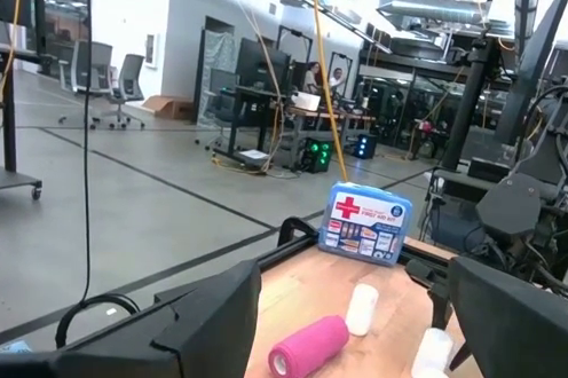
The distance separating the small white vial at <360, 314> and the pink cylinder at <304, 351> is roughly 11.5 cm.
